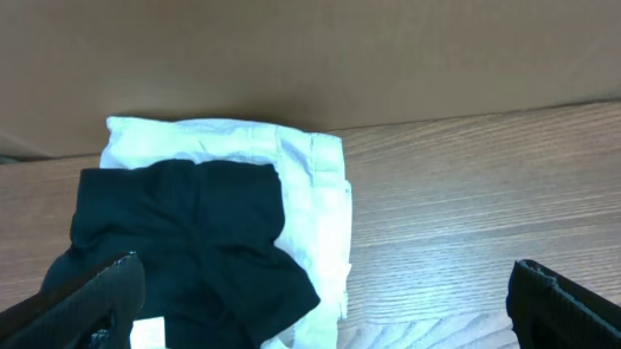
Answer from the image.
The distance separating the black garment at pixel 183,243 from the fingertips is 31.0 centimeters.
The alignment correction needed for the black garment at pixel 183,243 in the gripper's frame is 13.7 centimeters left and 17.9 centimeters down.
